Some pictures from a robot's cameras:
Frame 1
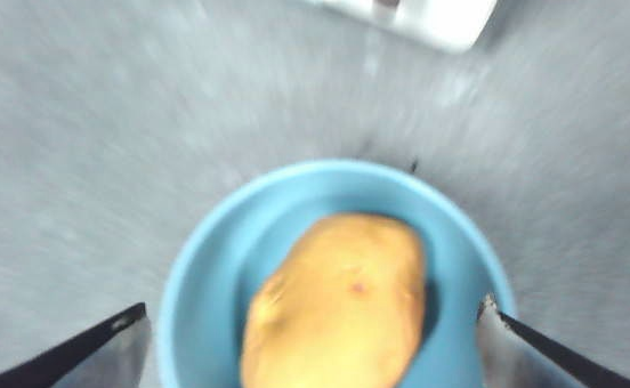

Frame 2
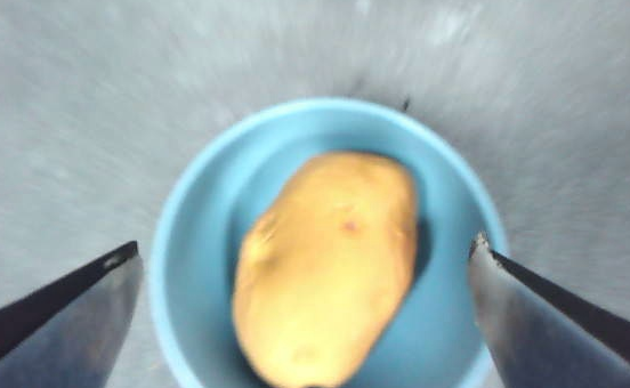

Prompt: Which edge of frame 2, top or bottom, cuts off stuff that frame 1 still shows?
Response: top

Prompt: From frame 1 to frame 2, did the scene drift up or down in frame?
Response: up

